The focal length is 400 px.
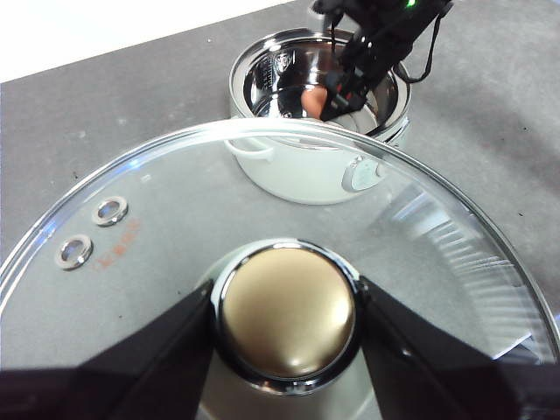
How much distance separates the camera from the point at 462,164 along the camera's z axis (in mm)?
617

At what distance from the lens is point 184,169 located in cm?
55.2

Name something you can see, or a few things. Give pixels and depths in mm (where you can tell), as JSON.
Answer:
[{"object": "glass lid", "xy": [176, 201]}, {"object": "pot", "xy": [297, 179], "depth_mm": 511}, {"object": "egg", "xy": [314, 102], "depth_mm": 577}]

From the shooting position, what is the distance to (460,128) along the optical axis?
2.166 feet

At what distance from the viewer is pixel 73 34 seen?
712 millimetres

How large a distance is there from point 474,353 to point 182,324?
0.066 meters

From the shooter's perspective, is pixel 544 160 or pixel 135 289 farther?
pixel 544 160

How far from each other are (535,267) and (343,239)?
0.838 feet

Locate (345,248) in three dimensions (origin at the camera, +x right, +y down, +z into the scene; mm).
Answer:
(75, 49, 509)

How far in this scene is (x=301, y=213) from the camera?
53.4cm

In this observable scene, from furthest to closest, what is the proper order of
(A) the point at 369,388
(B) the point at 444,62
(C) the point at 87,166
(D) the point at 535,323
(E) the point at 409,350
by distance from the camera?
1. (B) the point at 444,62
2. (C) the point at 87,166
3. (D) the point at 535,323
4. (A) the point at 369,388
5. (E) the point at 409,350

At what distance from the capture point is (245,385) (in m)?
0.113

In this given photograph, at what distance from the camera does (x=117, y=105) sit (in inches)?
26.61

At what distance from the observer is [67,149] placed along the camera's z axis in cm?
61.9

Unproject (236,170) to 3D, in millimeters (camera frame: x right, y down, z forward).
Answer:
(-70, -57, 560)

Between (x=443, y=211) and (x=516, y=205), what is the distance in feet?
1.485

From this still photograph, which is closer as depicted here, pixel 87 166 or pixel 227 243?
pixel 227 243

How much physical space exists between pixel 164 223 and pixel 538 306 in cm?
44.9
